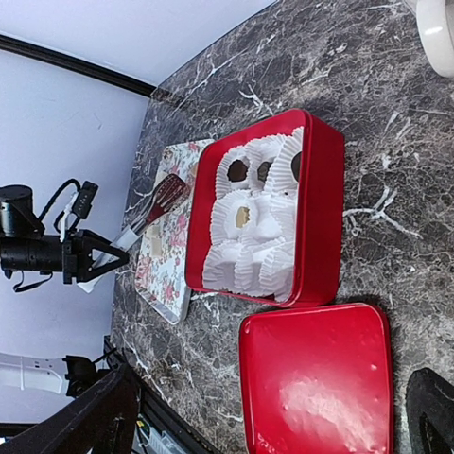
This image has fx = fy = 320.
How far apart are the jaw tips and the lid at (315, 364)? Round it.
22 centimeters.

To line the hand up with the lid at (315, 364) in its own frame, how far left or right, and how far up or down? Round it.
4 centimeters right, 16 centimeters down.

